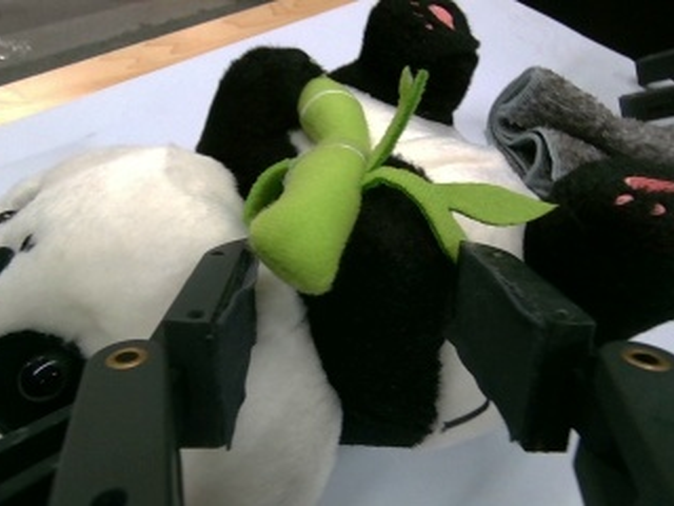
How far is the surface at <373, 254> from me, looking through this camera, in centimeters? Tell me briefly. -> Measured from the camera, the surface at <373, 254> is 11.7 cm away.
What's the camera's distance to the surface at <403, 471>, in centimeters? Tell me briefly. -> The z-distance from the camera to the surface at <403, 471> is 18.7 cm.
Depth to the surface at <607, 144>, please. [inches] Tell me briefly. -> In camera coordinates, the surface at <607, 144> has a depth of 11.5 in.
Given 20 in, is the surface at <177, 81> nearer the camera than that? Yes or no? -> Yes
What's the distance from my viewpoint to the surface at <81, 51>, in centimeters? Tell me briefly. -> Measured from the camera, the surface at <81, 51> is 135.3 cm away.
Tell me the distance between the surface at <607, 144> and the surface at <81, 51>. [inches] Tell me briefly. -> Straight-line distance, the surface at <607, 144> to the surface at <81, 51>: 60.1 in.
